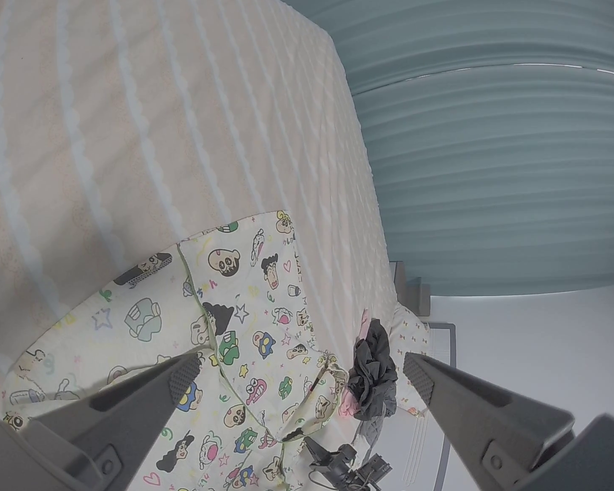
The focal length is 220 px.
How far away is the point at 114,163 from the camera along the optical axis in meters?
0.17

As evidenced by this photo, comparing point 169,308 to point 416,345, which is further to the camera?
point 416,345

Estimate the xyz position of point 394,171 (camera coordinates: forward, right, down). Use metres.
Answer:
(1.282, 0.548, -0.466)

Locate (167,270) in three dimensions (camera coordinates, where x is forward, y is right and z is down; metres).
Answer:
(0.221, -0.158, 0.028)

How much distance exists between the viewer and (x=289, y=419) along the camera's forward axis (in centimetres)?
36.4

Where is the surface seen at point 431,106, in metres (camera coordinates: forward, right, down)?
(0.966, 0.678, -0.753)

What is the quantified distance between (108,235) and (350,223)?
2.281 feet

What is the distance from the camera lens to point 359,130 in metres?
1.01

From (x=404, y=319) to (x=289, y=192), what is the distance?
1.26m

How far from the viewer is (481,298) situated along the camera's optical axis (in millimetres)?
1533

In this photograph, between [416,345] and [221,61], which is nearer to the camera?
[221,61]

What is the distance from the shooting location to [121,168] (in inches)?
7.01

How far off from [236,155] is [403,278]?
5.930 feet

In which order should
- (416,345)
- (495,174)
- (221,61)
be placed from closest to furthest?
(221,61), (495,174), (416,345)

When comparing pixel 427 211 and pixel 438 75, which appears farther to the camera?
pixel 427 211

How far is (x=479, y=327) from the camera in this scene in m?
1.34

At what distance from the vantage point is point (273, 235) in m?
0.39

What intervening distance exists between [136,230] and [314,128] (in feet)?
1.71

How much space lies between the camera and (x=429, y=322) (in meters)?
1.55

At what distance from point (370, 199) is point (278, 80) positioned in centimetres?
72.6

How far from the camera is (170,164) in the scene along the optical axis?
22.9 centimetres

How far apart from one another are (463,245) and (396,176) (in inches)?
28.16

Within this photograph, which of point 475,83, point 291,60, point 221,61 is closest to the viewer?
point 221,61
